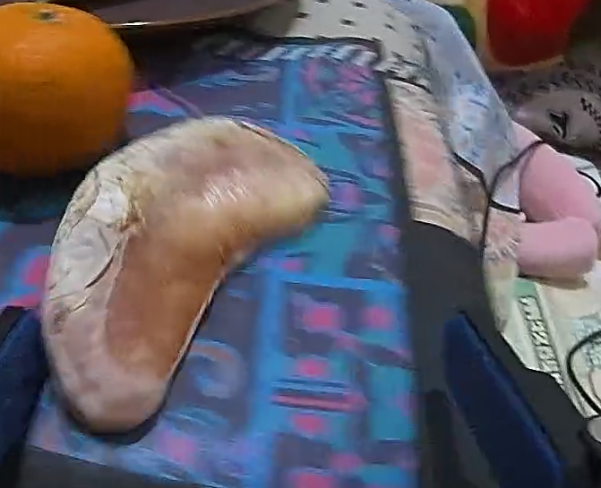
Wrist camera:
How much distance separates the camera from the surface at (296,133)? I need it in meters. 0.192 m from the camera.
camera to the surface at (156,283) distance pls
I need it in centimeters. 11.8 cm from the camera.
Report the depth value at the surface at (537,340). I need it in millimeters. 367 mm, roughly.
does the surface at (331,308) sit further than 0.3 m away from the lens No
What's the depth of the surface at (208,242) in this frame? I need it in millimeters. Depth: 132 mm.
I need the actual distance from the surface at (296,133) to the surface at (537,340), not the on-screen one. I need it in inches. Approximately 10.6 in.
